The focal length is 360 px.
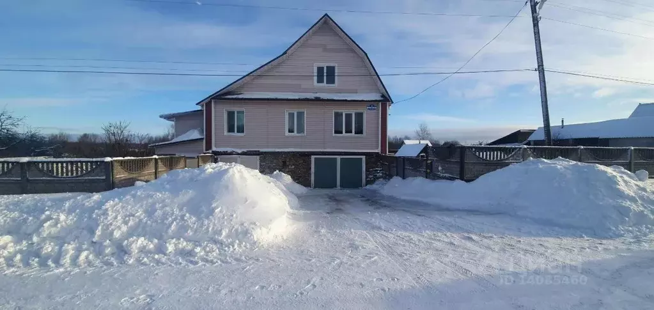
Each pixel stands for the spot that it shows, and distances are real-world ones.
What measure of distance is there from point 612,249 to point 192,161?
17.2 m

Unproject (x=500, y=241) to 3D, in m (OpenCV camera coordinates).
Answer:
(3.68, 1.84, 7.70)

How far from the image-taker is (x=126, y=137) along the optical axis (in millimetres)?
41812

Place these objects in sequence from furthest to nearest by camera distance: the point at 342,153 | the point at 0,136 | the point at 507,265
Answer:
the point at 0,136, the point at 342,153, the point at 507,265

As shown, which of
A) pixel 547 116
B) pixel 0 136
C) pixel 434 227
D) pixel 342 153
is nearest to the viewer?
pixel 434 227

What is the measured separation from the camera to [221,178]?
9445 millimetres

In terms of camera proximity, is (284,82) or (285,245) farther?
(284,82)

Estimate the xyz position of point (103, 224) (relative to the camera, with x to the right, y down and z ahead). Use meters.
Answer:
(-4.40, 1.36, 7.17)

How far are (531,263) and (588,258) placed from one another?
121 centimetres

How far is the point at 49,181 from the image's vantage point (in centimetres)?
1239

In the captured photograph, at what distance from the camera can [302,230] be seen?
341 inches

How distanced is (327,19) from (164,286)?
19.7m

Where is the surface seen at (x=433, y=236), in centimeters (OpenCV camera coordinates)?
(237, 183, 812)

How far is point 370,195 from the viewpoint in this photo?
55.7 ft

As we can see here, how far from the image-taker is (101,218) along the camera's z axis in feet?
23.9

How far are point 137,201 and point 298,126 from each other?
14.4m

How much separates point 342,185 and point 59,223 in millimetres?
16288

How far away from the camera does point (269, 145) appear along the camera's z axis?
71.4ft

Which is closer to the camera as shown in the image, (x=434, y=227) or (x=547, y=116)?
(x=434, y=227)

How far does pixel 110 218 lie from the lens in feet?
24.1

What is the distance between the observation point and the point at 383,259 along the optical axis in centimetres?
645

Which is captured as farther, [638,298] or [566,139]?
[566,139]

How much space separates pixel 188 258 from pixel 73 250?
2119 mm
